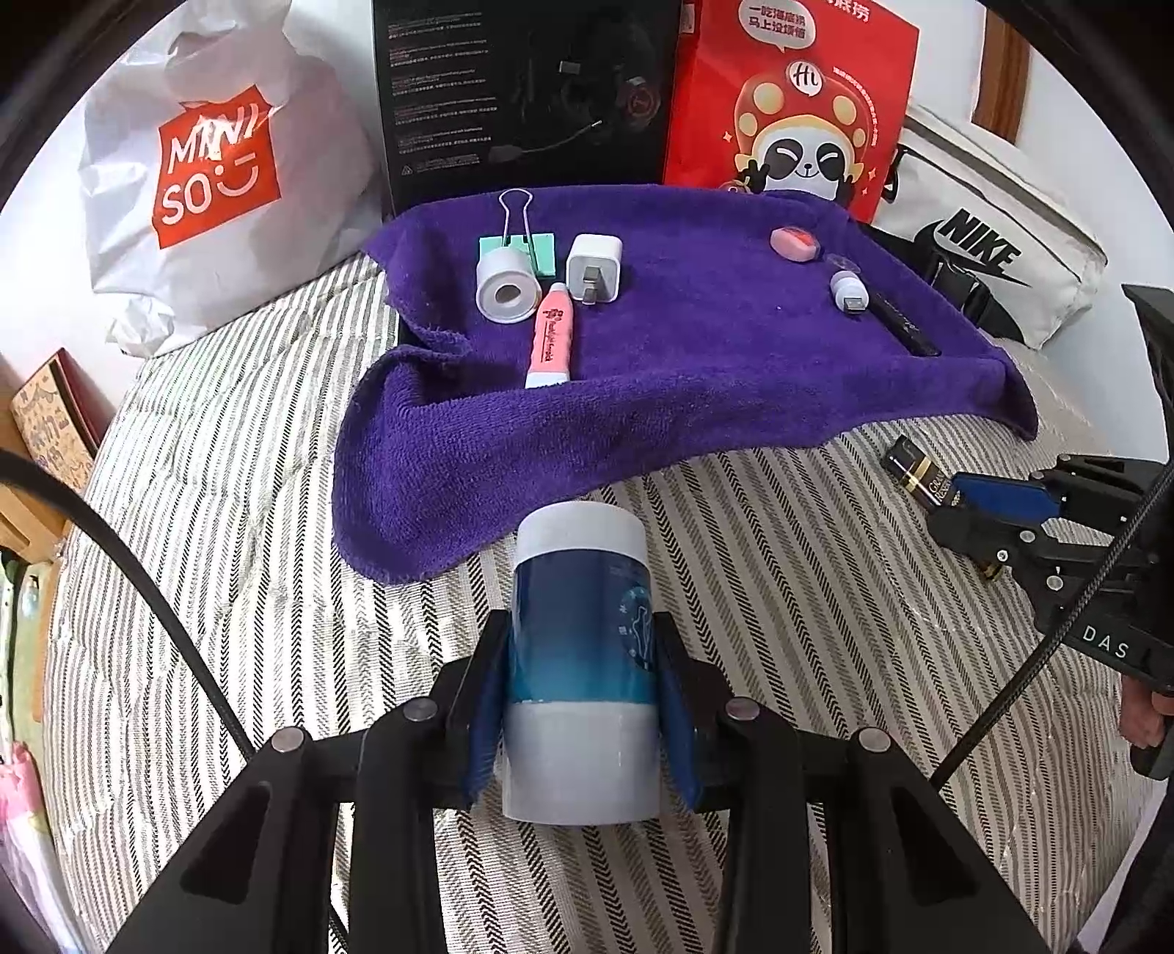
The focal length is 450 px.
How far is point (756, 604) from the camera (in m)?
0.13
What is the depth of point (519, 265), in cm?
18.3
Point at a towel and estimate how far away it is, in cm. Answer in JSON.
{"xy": [720, 382], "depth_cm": 13.5}
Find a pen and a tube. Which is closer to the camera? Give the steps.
Pen: at (551, 338), depth ≈ 17.3 cm
Tube: at (579, 660), depth ≈ 9.0 cm
Comparison: 9.0 < 17.3
Answer: tube
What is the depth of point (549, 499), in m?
0.15
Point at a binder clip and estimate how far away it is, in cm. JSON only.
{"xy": [539, 249], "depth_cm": 21.5}
